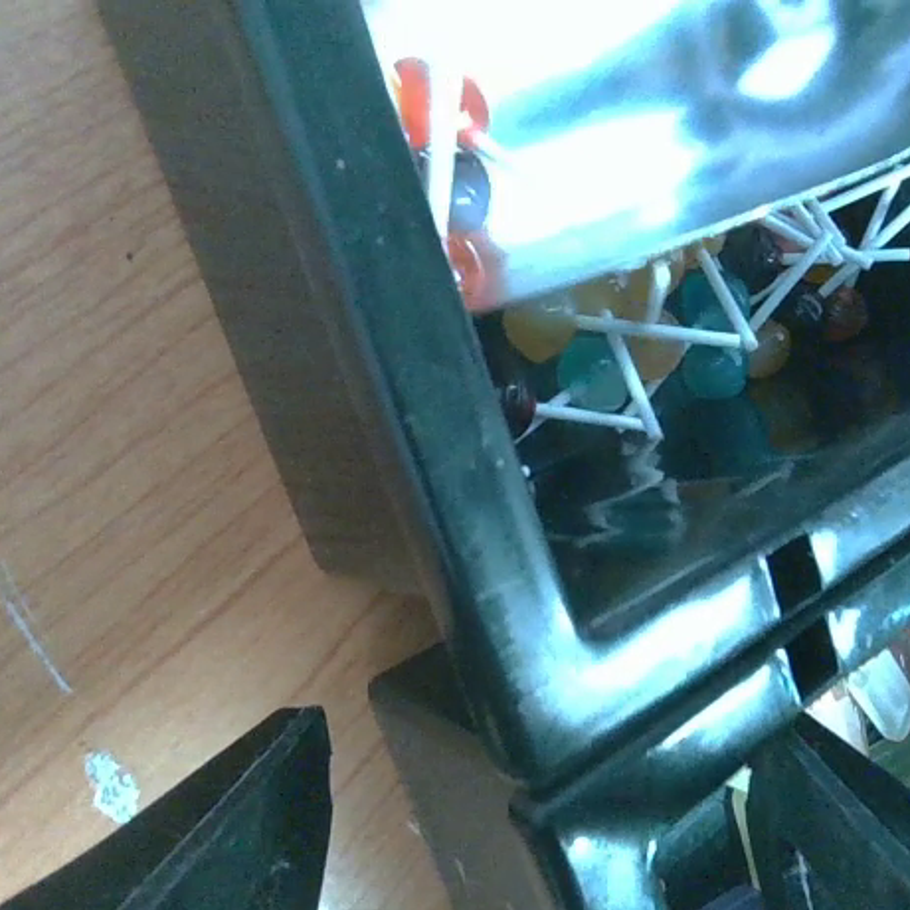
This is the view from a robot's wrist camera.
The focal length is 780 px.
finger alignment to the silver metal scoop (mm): right: 19 / up: 71
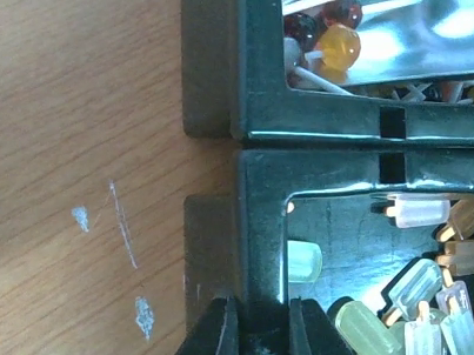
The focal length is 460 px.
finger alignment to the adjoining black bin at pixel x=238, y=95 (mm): left: 5 / up: 45
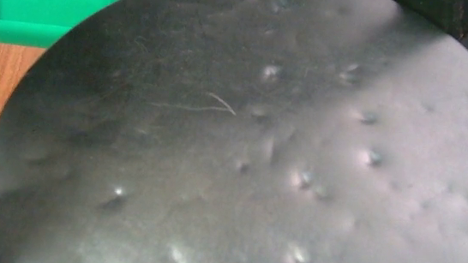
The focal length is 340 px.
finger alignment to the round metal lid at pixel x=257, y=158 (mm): right: 0 / up: 49
